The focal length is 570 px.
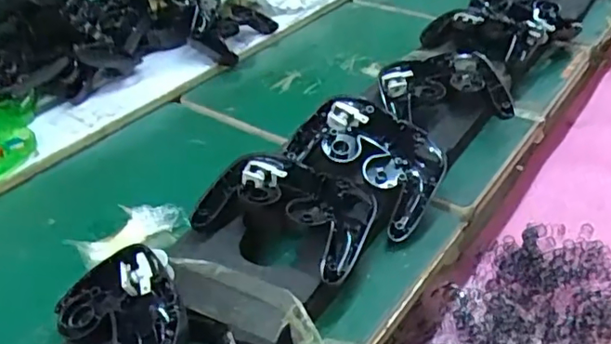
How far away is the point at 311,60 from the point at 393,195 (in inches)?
15.05

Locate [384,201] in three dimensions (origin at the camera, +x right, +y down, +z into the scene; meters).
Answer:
(0.069, 0.025, 0.500)

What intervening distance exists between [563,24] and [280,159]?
19.56 inches

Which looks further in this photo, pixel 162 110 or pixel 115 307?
pixel 162 110

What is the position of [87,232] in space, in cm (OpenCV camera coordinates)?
(-20.4, 5.7, 54.2)

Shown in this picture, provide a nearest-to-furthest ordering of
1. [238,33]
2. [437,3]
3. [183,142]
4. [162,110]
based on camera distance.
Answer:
[183,142], [162,110], [238,33], [437,3]

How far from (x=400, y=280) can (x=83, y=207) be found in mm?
313

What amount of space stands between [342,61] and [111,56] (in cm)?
31.6

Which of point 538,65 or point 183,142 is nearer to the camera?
point 183,142

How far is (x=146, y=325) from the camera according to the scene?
40.0cm

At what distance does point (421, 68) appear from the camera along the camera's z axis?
2.084 ft

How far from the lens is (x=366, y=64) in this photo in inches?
30.41

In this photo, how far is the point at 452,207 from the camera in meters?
0.543

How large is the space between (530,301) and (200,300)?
0.320 m

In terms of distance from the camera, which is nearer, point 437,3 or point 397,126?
point 397,126

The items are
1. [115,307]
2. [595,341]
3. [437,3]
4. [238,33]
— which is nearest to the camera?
[115,307]

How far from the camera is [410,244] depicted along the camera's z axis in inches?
19.83

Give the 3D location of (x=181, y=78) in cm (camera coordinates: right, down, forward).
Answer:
(-17.1, -12.9, 78.8)

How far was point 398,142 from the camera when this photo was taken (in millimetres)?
548

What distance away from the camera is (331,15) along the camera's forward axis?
94.8 cm

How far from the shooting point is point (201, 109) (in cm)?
70.8

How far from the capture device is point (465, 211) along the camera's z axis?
544 millimetres

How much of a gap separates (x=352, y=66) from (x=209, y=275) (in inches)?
16.98
